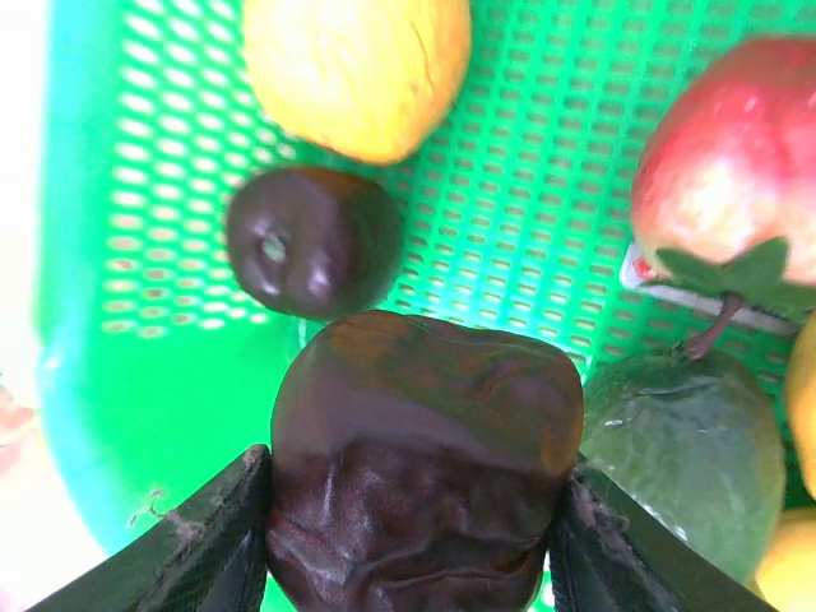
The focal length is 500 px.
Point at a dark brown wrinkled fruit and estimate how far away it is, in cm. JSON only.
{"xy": [427, 459], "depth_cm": 7.1}
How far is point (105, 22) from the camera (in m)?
0.141
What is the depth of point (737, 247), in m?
0.118
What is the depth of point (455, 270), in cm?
20.0
